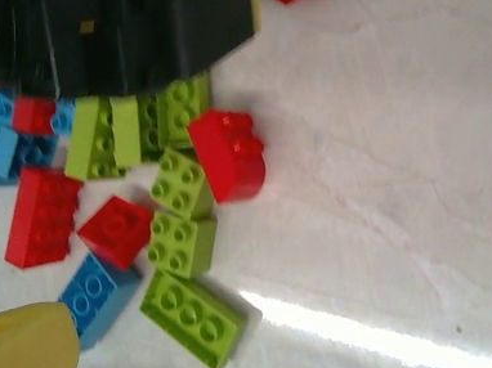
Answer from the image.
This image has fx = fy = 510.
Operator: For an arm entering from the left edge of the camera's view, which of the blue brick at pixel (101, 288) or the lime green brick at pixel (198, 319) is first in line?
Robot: The blue brick.
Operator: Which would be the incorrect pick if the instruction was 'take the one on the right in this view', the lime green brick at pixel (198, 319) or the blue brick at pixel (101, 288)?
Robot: The blue brick.
